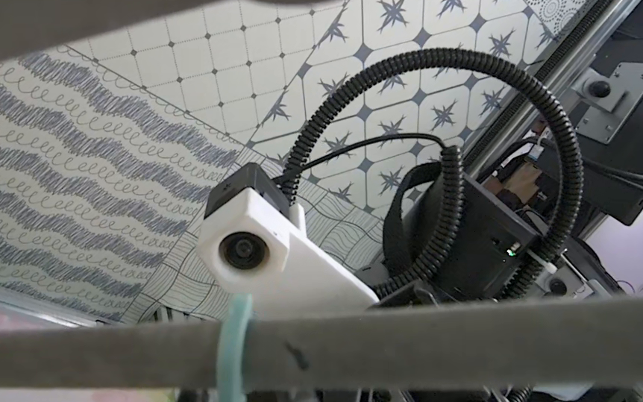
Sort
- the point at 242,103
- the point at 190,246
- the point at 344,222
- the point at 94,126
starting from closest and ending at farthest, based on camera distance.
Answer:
1. the point at 94,126
2. the point at 242,103
3. the point at 190,246
4. the point at 344,222

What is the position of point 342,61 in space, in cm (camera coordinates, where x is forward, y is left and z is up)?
(60.6, -2.3, 16.1)

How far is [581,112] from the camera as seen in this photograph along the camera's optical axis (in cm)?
78.7

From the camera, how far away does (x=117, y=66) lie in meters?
0.495

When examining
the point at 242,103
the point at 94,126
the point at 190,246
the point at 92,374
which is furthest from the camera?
the point at 190,246

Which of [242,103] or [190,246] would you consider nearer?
[242,103]

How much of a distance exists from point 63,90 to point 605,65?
0.768 meters

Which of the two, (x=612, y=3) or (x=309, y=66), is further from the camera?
(x=612, y=3)

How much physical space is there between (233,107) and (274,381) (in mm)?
521

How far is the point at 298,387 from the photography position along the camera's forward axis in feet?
0.279

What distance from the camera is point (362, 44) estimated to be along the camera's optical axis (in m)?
0.605

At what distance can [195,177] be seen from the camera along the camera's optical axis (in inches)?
24.21

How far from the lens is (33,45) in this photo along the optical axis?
0.215ft

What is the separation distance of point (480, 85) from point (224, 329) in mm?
704

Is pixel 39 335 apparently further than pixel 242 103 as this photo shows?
No

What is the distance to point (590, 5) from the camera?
2.384 feet

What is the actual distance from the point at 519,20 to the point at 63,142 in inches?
23.35

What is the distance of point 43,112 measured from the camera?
0.490 metres

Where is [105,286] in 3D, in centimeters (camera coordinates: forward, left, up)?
(65.6, 29.1, -10.5)

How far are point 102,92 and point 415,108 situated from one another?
411 millimetres

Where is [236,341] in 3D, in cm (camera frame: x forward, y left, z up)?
(8.3, 1.4, -2.1)

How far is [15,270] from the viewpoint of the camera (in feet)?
1.921

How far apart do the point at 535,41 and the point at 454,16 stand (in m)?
0.147
